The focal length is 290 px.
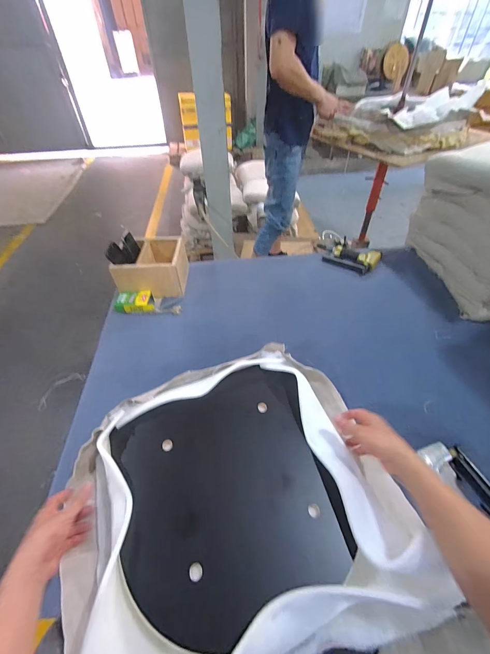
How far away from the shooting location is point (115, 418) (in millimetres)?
616

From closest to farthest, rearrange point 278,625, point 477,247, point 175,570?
point 278,625, point 175,570, point 477,247

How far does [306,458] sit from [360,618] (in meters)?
0.230

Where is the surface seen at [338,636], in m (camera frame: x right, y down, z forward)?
(0.134, 0.444, 0.413)

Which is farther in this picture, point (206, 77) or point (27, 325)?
point (27, 325)

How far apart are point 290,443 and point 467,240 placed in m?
0.815

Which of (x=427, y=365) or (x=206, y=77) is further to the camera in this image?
(x=206, y=77)

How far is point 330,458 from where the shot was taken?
0.559 metres

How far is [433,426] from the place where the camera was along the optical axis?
67.2 cm

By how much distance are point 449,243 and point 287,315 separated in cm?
58.3

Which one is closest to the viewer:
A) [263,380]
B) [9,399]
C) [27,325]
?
[263,380]

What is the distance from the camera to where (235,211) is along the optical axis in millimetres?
2501

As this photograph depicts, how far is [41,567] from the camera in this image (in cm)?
41.0

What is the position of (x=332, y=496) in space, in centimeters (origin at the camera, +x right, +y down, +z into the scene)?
(15.9, 30.8, 52.2)

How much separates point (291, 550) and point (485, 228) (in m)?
0.934

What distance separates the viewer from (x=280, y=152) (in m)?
1.316

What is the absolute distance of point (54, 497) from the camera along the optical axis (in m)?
0.521

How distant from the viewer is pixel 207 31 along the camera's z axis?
3.372ft

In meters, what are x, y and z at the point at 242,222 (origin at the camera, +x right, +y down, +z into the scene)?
(-0.021, -0.922, 2.540)

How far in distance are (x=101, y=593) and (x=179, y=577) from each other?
115mm

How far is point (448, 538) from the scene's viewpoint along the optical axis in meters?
0.385

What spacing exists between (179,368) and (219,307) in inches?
9.91

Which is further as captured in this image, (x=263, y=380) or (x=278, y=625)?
(x=263, y=380)
